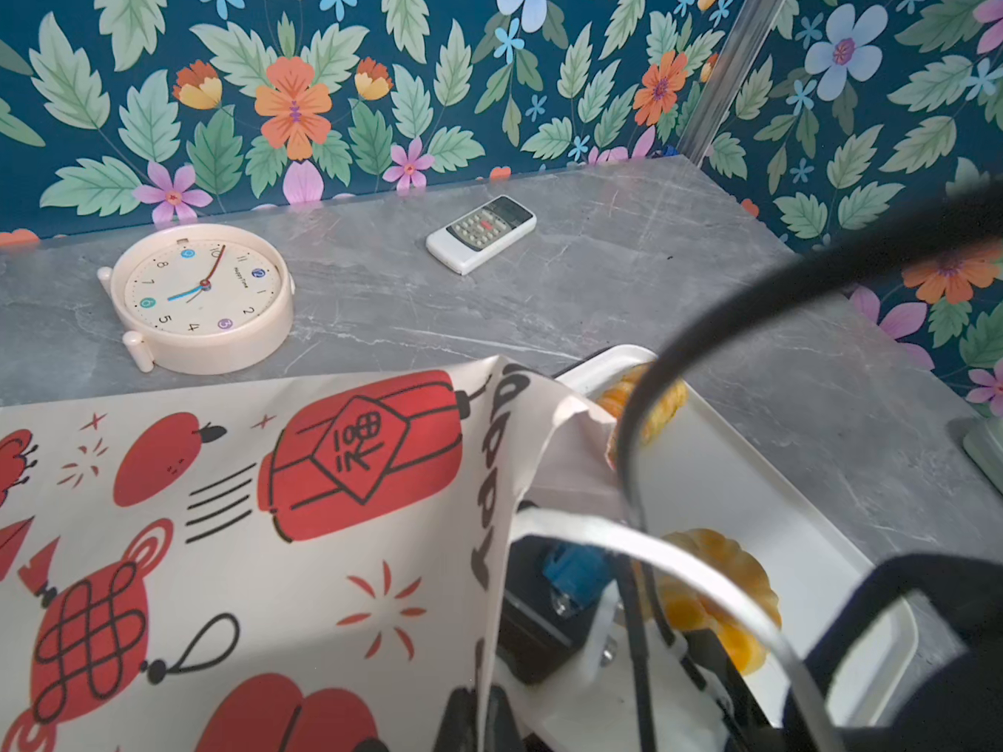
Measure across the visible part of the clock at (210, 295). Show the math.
True size ~ 12.2 cm
Endpoints: (127, 328), (285, 266)
Size in pixels = sqrt((285 - 127)**2 + (328 - 266)**2) = 170 px
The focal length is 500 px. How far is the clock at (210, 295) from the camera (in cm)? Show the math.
Distance from the camera = focal length * true size / size in pixels = 500 * 12.2 / 170 = 35.9 cm
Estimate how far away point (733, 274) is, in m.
0.59
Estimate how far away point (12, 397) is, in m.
0.34
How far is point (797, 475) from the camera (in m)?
0.43
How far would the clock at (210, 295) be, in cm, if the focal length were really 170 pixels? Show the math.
Distance from the camera = focal length * true size / size in pixels = 170 * 12.2 / 170 = 12.2 cm
